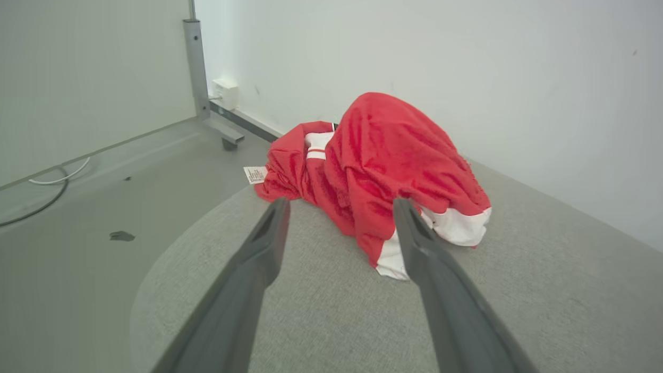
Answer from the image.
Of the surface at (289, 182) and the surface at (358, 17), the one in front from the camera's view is the surface at (289, 182).
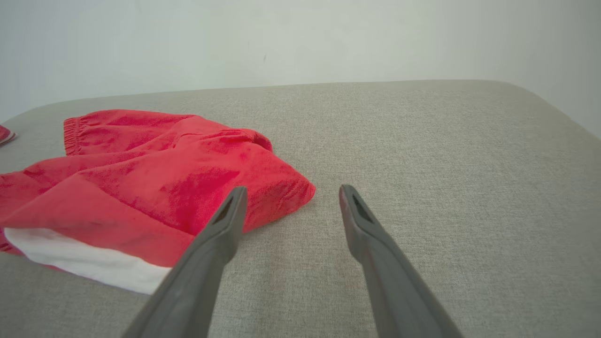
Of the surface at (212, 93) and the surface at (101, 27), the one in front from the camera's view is the surface at (212, 93).
